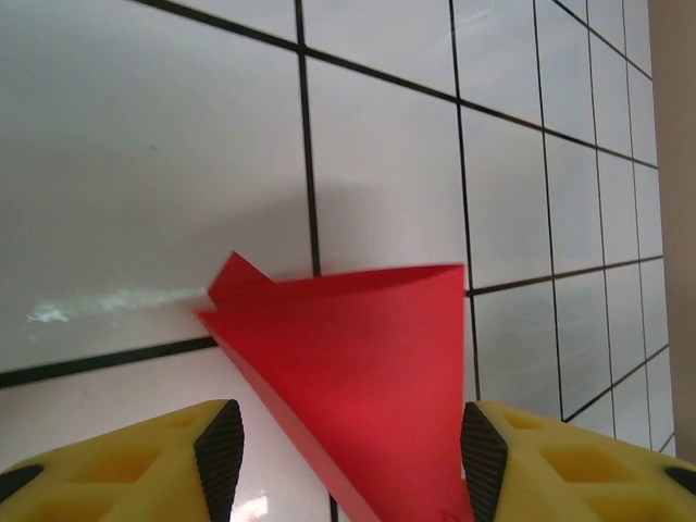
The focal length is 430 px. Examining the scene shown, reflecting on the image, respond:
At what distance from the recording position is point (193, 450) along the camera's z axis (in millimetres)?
69

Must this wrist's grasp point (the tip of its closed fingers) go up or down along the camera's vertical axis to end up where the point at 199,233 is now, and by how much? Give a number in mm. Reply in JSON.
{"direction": "up", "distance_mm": 43}

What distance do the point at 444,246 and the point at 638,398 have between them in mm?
331

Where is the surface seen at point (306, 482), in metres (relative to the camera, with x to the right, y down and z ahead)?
(-0.014, 0.077, 0.151)

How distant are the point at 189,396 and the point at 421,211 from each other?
12.6cm

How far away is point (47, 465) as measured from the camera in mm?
65

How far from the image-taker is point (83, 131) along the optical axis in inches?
4.32

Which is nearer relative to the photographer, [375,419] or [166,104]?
[166,104]

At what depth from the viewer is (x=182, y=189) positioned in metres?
0.126

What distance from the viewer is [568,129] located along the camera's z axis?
0.318m

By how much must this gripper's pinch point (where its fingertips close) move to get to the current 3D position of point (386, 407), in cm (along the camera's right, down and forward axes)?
(1.2, 1.5, 5.3)

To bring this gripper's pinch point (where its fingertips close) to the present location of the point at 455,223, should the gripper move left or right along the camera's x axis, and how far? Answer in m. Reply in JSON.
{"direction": "right", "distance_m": 0.053}

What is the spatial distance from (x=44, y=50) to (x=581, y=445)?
0.144 m

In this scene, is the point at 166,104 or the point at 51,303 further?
the point at 166,104

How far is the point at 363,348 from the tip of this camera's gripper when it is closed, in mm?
46

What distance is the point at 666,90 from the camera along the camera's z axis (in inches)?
20.02

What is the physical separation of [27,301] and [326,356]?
80 millimetres

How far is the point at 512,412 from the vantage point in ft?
0.269

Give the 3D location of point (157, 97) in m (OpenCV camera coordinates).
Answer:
(-0.054, -0.048, 0.122)

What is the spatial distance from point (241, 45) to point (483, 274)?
16.2cm

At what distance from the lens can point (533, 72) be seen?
28.2cm

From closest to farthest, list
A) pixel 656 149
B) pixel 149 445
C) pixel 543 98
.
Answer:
pixel 149 445
pixel 543 98
pixel 656 149

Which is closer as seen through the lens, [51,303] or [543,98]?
[51,303]

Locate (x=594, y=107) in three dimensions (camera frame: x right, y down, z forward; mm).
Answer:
(208, -131, 356)

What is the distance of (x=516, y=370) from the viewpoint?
0.826 feet

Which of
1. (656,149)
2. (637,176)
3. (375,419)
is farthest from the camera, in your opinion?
(656,149)
